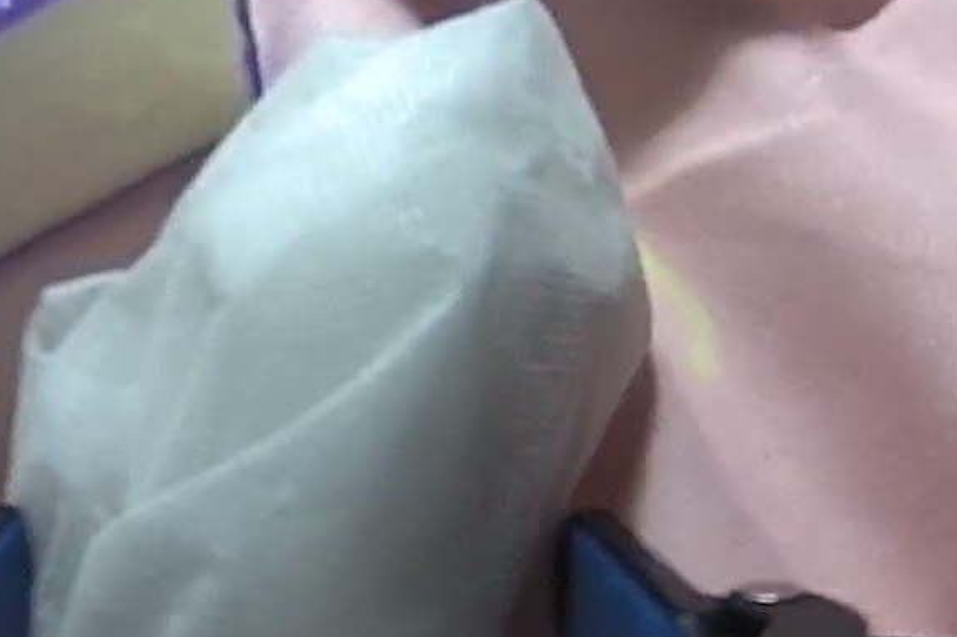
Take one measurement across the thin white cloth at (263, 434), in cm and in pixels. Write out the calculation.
Real size ≈ 6.9 cm
Edge pixels: (28, 323), (534, 562)
Size in the image = √((534 - 28)² + (562 - 323)²) = 560 px
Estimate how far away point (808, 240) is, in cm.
19.2
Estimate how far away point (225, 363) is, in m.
0.14
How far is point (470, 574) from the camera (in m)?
0.13
